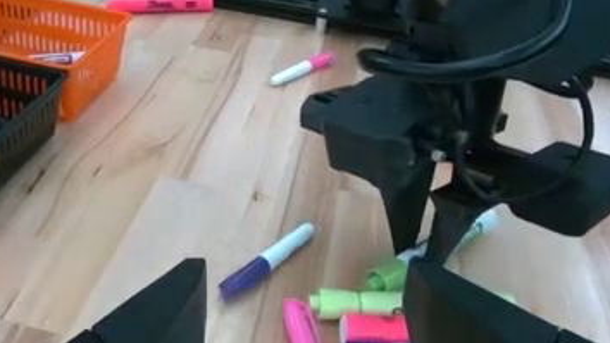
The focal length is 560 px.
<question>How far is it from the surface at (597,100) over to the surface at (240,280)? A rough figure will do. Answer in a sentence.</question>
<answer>The vector from the surface at (597,100) to the surface at (240,280) has a length of 465 mm.</answer>
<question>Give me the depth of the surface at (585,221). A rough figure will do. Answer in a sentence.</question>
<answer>Seen from the camera, the surface at (585,221) lies at a depth of 265 mm.</answer>
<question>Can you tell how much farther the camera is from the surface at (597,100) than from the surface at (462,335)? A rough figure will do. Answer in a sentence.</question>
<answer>The additional distance from the camera to the surface at (597,100), beyond the surface at (462,335), is 526 mm.</answer>
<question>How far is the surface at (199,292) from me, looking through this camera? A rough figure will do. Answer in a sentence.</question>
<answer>Measured from the camera, the surface at (199,292) is 91 mm away.</answer>
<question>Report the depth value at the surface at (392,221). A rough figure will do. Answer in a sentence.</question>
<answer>Along the camera's viewing axis, the surface at (392,221) is 350 mm out.</answer>
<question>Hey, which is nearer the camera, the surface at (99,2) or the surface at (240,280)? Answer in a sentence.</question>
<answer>Of the two, the surface at (99,2) and the surface at (240,280), the one nearest the camera is the surface at (240,280).</answer>
